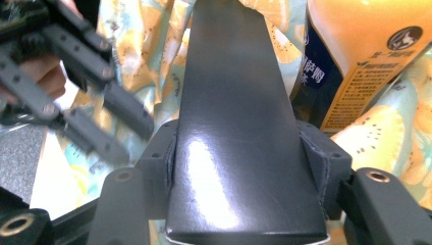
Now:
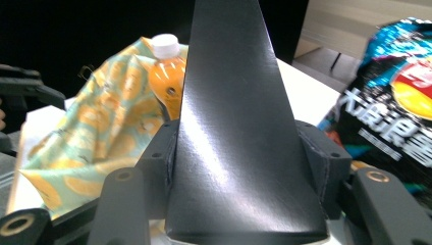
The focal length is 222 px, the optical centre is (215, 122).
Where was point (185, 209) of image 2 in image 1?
moved
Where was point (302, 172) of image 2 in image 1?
on the gripper
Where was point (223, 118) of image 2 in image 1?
moved
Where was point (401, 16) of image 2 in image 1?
out of view
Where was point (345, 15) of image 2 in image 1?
out of view
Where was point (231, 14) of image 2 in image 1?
out of view
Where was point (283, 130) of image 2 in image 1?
on the gripper
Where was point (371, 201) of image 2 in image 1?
on the gripper
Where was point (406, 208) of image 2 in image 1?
on the gripper
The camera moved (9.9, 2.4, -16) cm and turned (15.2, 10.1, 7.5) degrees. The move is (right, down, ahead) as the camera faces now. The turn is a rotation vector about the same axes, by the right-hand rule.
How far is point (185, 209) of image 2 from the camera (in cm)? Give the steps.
Match in image 1: it moved, so can't triangulate
Estimated depth ~ 7.0 cm
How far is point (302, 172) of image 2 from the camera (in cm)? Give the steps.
Match in image 1: it moves with the camera, so can't triangulate
Estimated depth ~ 7.8 cm
